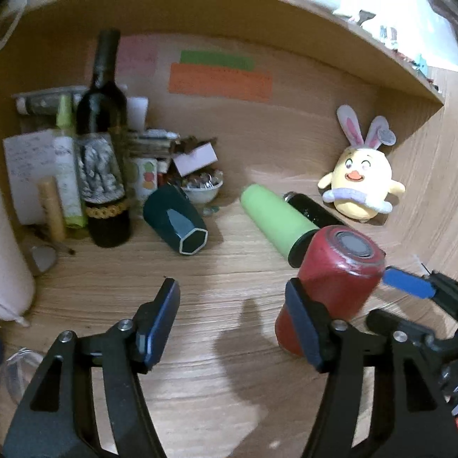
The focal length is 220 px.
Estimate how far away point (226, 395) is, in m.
0.146
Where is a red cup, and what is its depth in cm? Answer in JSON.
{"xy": [332, 285], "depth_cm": 12.3}
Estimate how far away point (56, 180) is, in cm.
22.7
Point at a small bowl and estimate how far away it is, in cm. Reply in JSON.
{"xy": [203, 192], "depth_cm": 36.7}
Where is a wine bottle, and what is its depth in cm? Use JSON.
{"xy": [103, 151], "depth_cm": 20.5}
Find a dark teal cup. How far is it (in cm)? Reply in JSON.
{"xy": [175, 223], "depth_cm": 26.9}
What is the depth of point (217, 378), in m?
0.160
